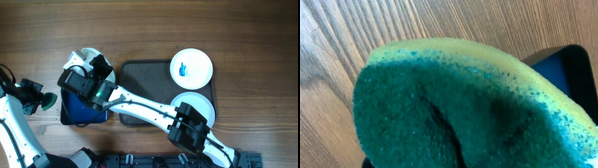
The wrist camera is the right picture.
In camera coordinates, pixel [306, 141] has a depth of 0.239 meters.
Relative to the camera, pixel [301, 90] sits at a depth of 0.227 meters.
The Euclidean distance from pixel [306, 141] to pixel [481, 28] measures 0.224 meters.
